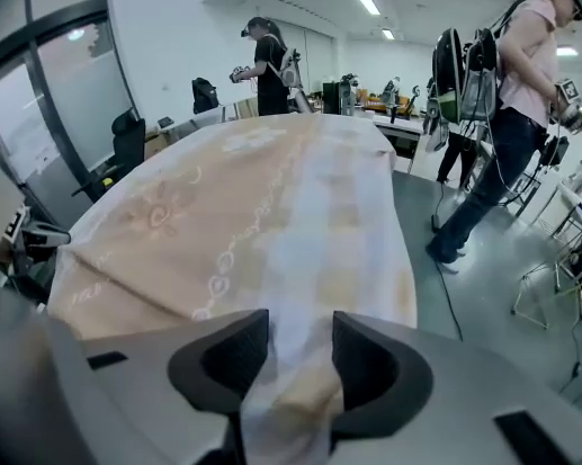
Q: Less than 3 m from the camera: is that where the spot at 172,114 is? True or false?
A: true
Q: Compute the depth of the spot at 254,91 in camera coordinates. Tell me briefly.
A: Close to 2.41 m.
Q: How far is the spot at 403,134 away from the spot at 224,79? Tell me briefly.
A: Around 2.57 m.
Q: State how much farther from the camera the spot at 224,79 is than the spot at 391,130. Answer in a sentence.
A: The spot at 224,79 sits 0.65 m further back.
Q: Could you estimate how far the spot at 403,134 is from the camera? Tell me briefly.
A: Roughly 1.24 m from the viewpoint.
Q: Are the camera and the spot at 154,148 separated by more than 0.8 m? True or false?
A: true
